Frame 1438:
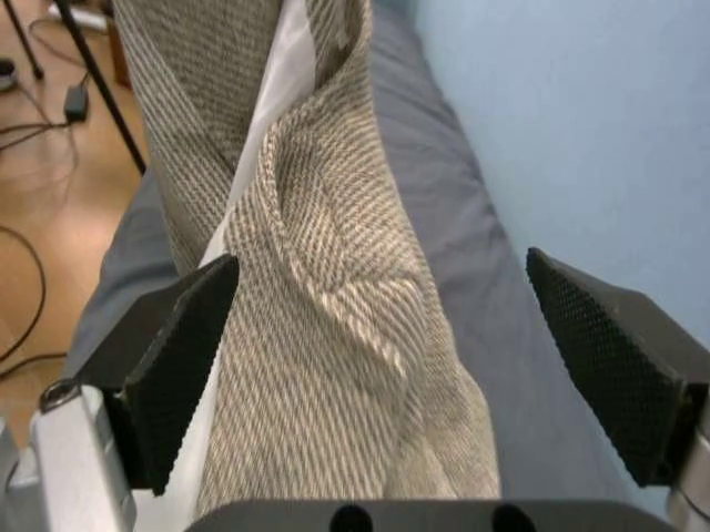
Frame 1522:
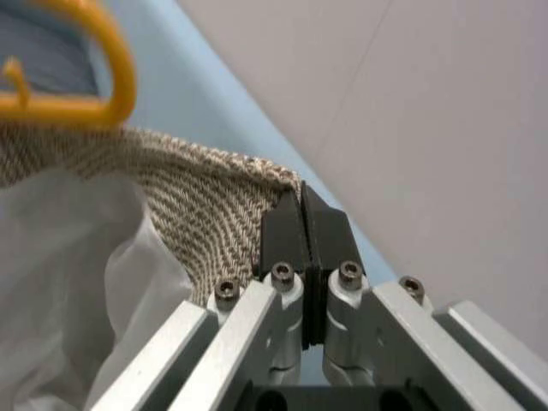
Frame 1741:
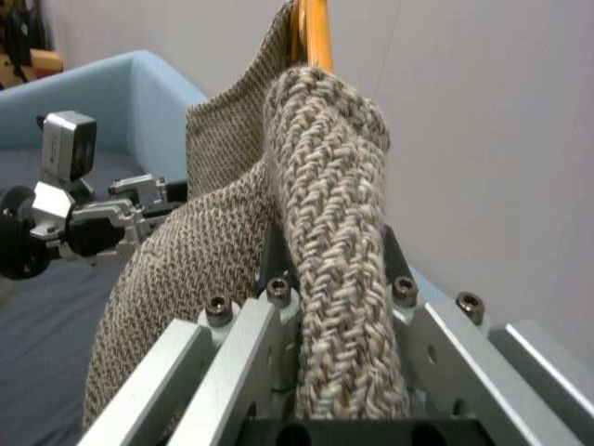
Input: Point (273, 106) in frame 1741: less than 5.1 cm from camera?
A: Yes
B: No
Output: B
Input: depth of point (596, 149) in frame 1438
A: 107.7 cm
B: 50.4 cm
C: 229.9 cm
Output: B
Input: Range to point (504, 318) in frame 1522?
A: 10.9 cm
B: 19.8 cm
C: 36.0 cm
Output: C
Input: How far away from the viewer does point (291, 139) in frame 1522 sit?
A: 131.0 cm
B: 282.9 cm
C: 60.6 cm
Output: C
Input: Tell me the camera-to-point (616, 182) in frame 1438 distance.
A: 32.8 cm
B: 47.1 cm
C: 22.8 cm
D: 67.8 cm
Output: B
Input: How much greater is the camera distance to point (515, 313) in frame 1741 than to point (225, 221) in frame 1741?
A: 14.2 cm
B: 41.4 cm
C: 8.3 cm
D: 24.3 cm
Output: B
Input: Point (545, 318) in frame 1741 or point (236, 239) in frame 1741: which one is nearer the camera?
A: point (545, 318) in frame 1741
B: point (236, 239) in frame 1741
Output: B
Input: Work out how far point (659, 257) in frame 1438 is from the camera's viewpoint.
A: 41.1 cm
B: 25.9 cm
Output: A
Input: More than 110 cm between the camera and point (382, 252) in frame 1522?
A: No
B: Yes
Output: A
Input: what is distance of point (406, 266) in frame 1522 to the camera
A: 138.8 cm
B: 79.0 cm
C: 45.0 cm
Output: C
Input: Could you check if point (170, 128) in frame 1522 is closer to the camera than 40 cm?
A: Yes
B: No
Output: B
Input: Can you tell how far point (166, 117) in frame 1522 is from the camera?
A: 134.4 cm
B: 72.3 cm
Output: B
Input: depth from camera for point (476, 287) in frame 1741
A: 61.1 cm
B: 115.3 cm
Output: A
